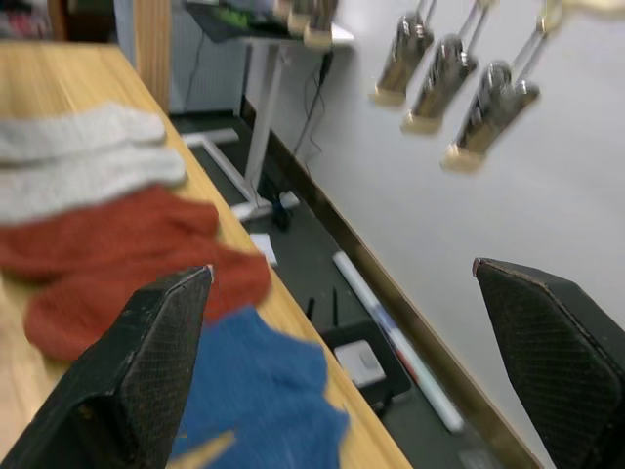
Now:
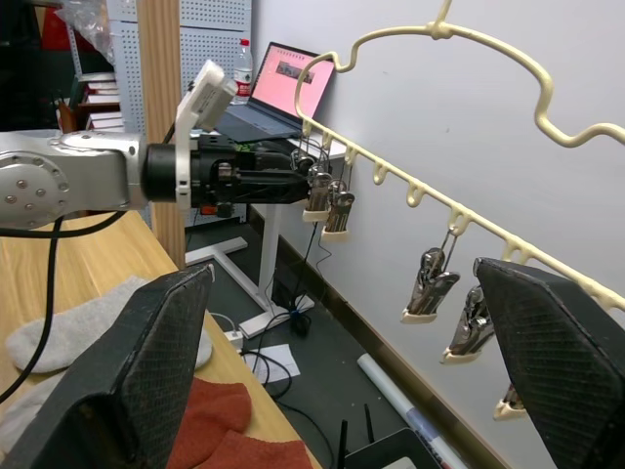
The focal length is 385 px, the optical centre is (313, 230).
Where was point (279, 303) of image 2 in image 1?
[264, 195]
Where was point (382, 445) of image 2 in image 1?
[344, 330]
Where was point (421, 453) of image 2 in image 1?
[378, 340]
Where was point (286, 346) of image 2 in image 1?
[266, 235]
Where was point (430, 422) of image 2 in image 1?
[391, 317]
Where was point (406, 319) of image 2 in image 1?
[374, 96]
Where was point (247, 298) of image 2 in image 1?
[232, 187]
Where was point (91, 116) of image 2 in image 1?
out of view
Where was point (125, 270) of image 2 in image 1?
[103, 96]
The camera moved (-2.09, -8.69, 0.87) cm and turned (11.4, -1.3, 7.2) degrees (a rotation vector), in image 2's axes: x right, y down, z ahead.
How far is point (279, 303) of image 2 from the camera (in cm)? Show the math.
Same point in image 1: (264, 195)
Lens distortion: small
Without the rotation = (264, 195) rotated by (-11.4, 1.3, -7.2) degrees = (274, 278)
Disparity in y = 278 − 303 = -25 px
Pixels from centre = 278 − 230 = 48 px
Depth = (focal length × move down − pixels from centre × move ahead) / disparity = (385 × (-8.69) − 48 × 0.87) / (-25) = (-3345.65 − 41.76) / (-25) = -3387.41 / (-25) = 135.5 cm
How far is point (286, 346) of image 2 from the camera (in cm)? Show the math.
Same point in image 1: (266, 235)
Lens distortion: small
Without the rotation = (266, 235) rotated by (-11.4, 1.3, -7.2) degrees = (280, 318)
Disparity in y = 318 − 346 = -28 px
Pixels from centre = 318 − 230 = 88 px
Depth = (focal length × move down − pixels from centre × move ahead) / disparity = (385 × (-8.69) − 88 × 0.87) / (-28) = (-3345.65 − 76.56) / (-28) = -3422.21 / (-28) = 122.2 cm
